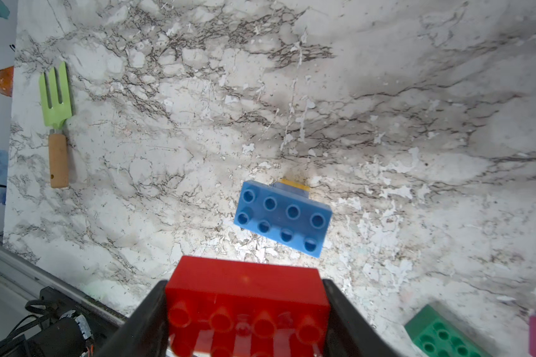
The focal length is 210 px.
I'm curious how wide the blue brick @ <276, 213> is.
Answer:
approx. 3.4 centimetres
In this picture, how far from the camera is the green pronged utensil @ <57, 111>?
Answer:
approx. 35.1 centimetres
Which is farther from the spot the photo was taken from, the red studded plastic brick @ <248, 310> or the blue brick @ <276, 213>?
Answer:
the blue brick
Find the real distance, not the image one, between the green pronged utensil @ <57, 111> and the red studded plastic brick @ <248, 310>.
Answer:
approx. 43.3 centimetres
